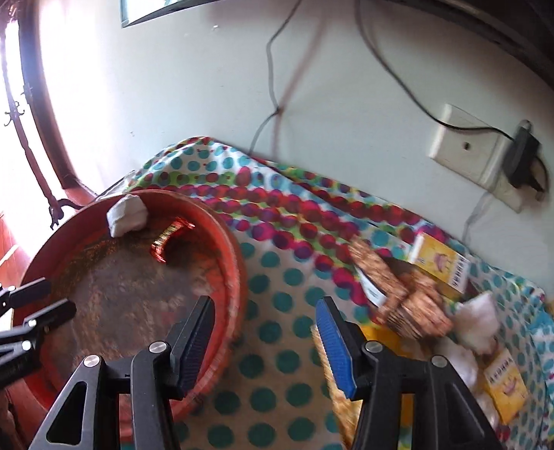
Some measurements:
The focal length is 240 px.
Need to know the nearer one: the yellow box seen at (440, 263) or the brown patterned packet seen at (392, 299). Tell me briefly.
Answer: The brown patterned packet is nearer.
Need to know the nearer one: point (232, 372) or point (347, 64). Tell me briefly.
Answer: Point (232, 372) is nearer.
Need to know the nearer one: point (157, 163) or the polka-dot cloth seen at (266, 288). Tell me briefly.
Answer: The polka-dot cloth seen at (266, 288) is nearer.
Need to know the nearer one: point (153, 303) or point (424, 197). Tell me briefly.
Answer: Point (153, 303) is nearer.
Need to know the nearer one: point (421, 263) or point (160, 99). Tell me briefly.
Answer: Point (421, 263) is nearer.
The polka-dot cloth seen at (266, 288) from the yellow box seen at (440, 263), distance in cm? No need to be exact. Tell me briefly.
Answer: The distance is about 22 cm.
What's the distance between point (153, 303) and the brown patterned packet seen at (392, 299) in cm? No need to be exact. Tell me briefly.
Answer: Roughly 24 cm.
